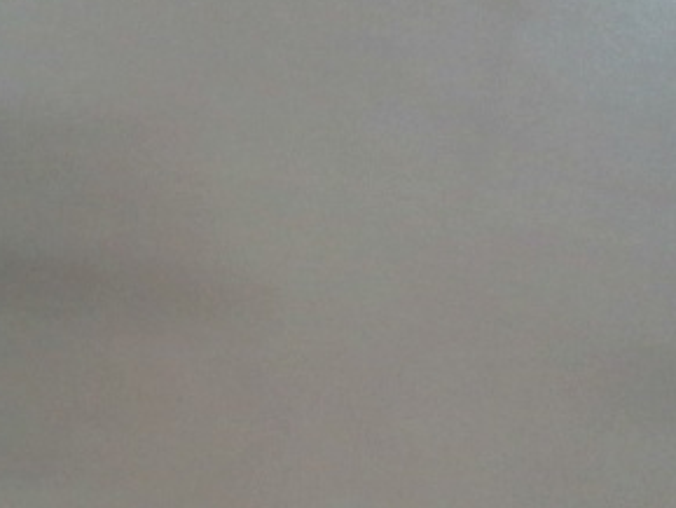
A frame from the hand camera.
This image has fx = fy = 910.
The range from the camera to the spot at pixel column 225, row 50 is 53.6 centimeters.
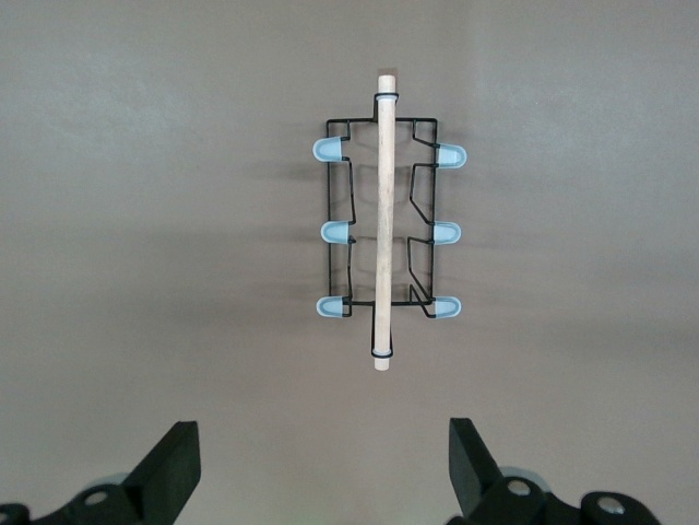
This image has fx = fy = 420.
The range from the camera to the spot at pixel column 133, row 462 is 61.7 centimeters.
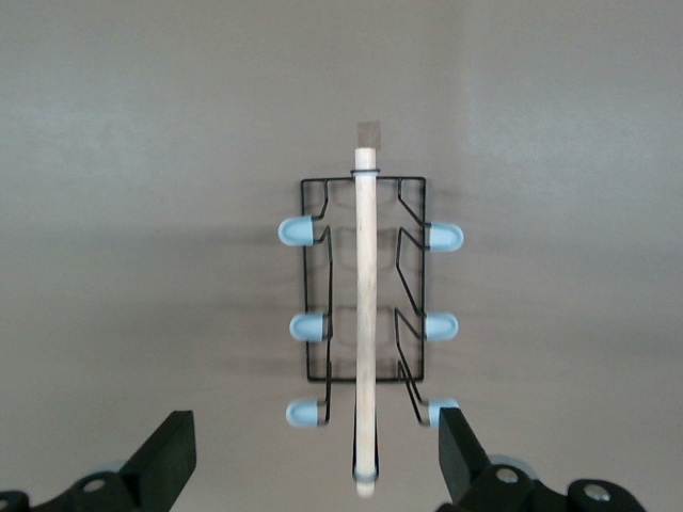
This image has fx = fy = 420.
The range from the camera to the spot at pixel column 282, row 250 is 45.6 centimeters.
